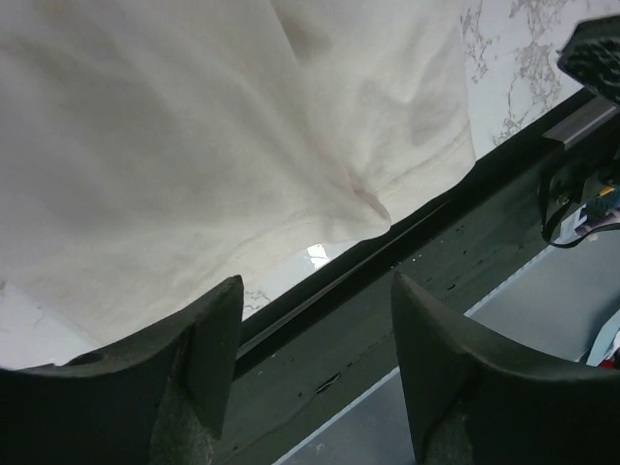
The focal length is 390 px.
Checking: how far is pixel x=141, y=162 from my camera right now? Roughly is fine. Tell me briefly.

Roughly 157 millimeters from the viewpoint.

Calculate the distance from pixel x=63, y=272 to pixel x=325, y=181. Roughly is fine. Tell me briefly.

Roughly 123 millimeters in a straight line.

From the viewpoint of this shot, is pixel x=63, y=272 under 130 millimeters away?

no

